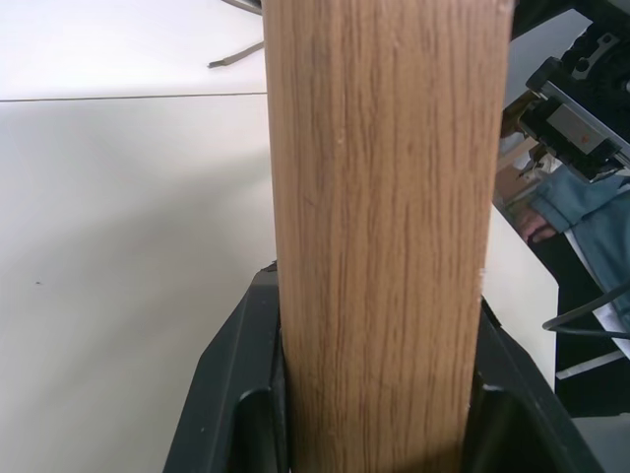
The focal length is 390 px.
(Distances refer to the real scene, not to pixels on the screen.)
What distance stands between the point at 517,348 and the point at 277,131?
0.183 feet

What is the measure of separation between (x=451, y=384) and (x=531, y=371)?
1.5cm

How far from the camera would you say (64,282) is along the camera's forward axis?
6.22 inches

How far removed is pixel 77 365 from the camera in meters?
0.14

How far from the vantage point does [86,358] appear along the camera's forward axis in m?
0.15

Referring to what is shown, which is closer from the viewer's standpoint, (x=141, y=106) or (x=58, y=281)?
(x=58, y=281)

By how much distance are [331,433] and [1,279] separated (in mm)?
148

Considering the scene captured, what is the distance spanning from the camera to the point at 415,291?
5.7 cm

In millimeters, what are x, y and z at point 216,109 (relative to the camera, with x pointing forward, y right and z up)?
(285, -73, 94)

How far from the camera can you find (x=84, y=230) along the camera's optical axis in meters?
0.18

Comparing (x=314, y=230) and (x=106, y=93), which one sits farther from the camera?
(x=106, y=93)

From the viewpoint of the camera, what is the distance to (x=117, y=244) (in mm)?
181

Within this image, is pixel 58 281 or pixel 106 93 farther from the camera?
pixel 106 93

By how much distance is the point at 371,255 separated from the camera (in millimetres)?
56

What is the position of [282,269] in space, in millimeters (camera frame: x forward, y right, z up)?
(62, -5, -5)

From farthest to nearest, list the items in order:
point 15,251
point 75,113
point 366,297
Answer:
point 75,113 > point 15,251 > point 366,297

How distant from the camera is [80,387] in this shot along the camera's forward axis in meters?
0.14

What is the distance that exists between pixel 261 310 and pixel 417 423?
3.2 centimetres

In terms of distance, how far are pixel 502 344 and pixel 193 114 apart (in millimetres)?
253

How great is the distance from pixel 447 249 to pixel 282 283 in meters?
0.03

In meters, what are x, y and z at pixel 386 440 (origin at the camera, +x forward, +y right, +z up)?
(0.061, 0.011, -0.032)

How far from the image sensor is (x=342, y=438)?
0.06 m

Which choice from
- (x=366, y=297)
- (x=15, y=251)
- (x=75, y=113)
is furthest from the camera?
(x=75, y=113)
